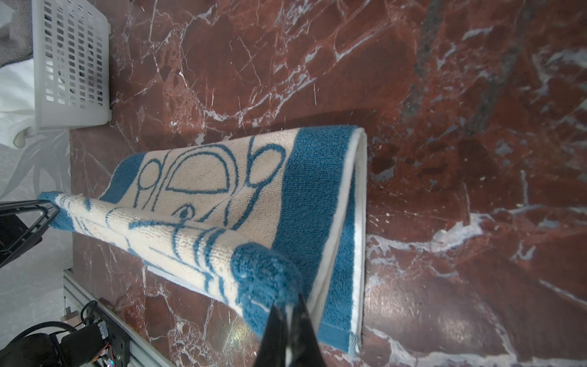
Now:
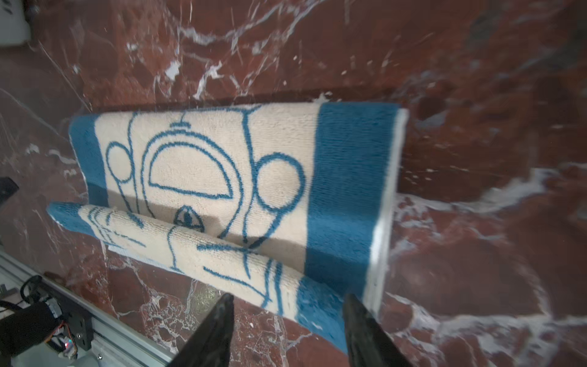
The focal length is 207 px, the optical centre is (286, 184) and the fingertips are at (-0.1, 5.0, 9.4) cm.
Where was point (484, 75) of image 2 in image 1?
[418, 139]
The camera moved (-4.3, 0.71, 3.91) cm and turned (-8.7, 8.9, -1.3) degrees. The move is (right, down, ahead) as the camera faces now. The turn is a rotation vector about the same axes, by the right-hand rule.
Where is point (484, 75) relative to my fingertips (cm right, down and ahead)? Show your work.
In image 1: (418, 139)
Lens distortion: small
With the camera's turn undone = (418, 139) rotated by (8.7, -8.9, 1.3) degrees = (382, 113)
Disparity in x = 382 - 484 = -102 px
Pixels from centre = 382 - 286 = 96 px
Depth = (focal length · move right - pixels from centre · move ahead) / disparity = (207 · (-4.3) - 96 · 3.91) / (-102) = (-890.1 - 375.36) / (-102) = -1265.46 / (-102) = 12.4 cm
Right of the camera ≈ 11.9 cm
Down from the camera ≈ -6.2 cm
From the fingertips = (right, down, depth) - fingertips = (11.9, -6.2, 12.4) - (-0.1, 5.0, 9.4) = (12.0, -11.2, 3.0) cm
Would closing now pinch that exact spot? no
